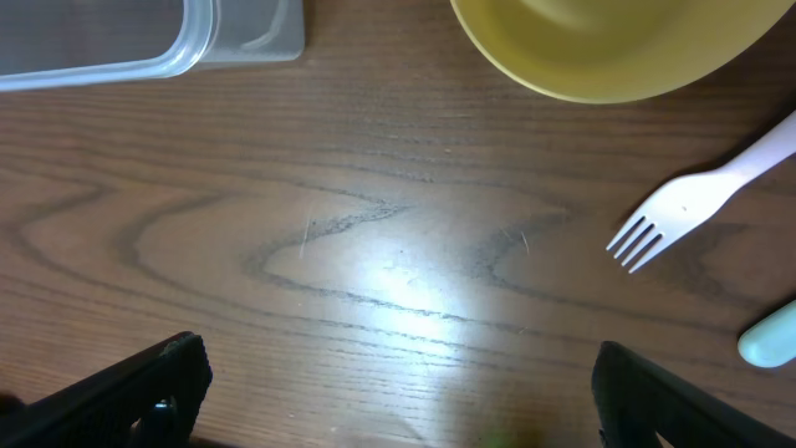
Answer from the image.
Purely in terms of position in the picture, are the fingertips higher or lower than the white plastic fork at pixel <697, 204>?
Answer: lower
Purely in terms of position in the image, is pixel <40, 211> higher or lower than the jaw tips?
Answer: higher
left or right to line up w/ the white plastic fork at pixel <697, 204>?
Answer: right
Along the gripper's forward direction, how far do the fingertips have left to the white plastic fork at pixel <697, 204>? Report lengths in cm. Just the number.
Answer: 10.1
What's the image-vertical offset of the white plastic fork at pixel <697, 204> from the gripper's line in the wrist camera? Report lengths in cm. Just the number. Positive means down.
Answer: -0.2
